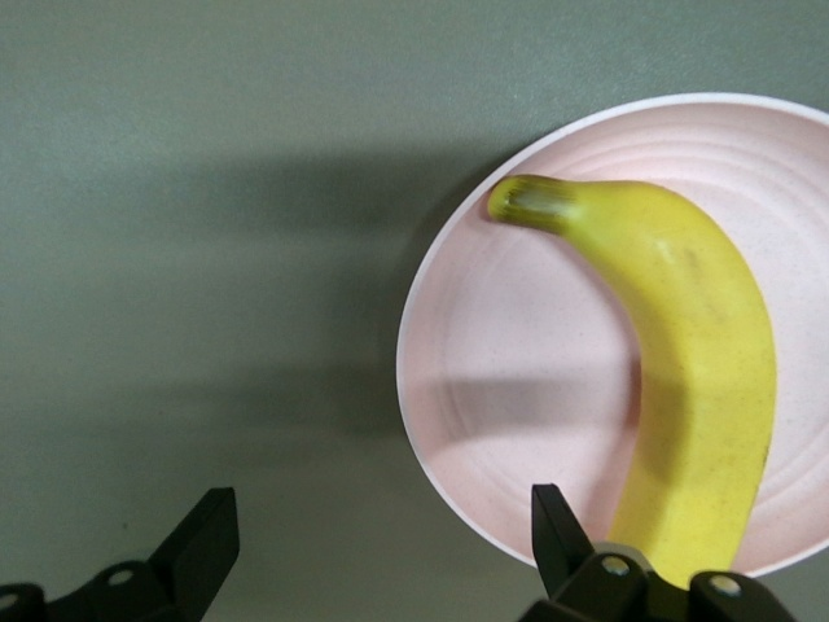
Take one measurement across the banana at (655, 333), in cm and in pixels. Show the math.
Real size ≈ 14.0 cm
Opposite edges: (599, 181), (735, 552)
Size in the image = √((735 − 599)² + (552 − 181)²) = 395 px
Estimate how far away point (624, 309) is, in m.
0.198
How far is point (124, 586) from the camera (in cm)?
10.0
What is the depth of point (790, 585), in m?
0.233
